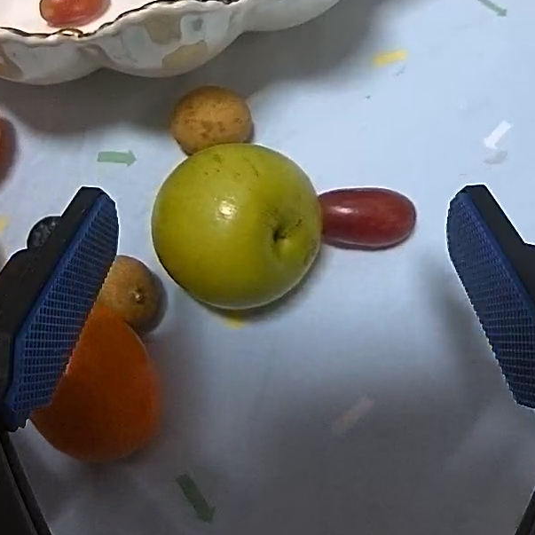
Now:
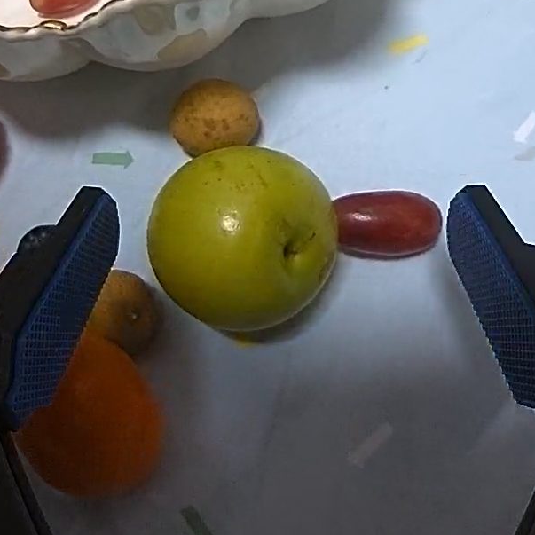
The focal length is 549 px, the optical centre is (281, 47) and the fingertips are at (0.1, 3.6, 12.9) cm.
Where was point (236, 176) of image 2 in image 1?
[233, 167]
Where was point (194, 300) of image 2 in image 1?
[193, 280]
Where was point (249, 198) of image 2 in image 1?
[244, 186]
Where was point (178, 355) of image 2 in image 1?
[177, 330]
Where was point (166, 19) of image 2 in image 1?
[173, 29]
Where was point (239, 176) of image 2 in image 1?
[236, 167]
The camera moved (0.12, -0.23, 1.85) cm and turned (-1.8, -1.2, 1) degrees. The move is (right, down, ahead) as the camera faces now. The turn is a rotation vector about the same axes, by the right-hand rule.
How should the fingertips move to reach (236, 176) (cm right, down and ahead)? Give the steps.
Match in image 1: (233, 167)
Lens distortion: small
With the camera's turn undone = (233, 167) rotated by (1.8, 1.2, -1) degrees = (247, 150)
Disparity in y = 150 - 176 = -26 px
Pixels from centre = 150 - 47 = 103 px
Depth = (focal length × move down - pixels from centre × move ahead) / disparity = (549 × (-0.23) - 103 × 1.85) / (-26) = (-126.27 - 190.55) / (-26) = -316.82 / (-26) = 12.2 cm
Right of the camera = (x - centre x) × depth / focal length = (236 - 281) × 12.2 / 549 = -1.0 cm
Down from the camera = (y - centre y) × depth / focal length = (176 - 47) × 12.2 / 549 = 2.9 cm
From the fingertips = (right, down, depth) - fingertips = (-1.0, 2.9, 12.2) - (0.1, 3.6, 12.9) = (-1.1, -0.7, -0.7) cm
Between the fingers? yes
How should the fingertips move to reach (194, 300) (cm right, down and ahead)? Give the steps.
Match in image 1: (193, 280)
Lens distortion: too large to triangulate
Depth ≈ 11.7 cm
Right of the camera ≈ -2.0 cm
Down from the camera ≈ 5.9 cm
From the fingertips = (right, down, depth) - fingertips = (-2.0, 5.9, 11.7) - (0.1, 3.6, 12.9) = (-2.1, 2.3, -1.2) cm
Between the fingers? no
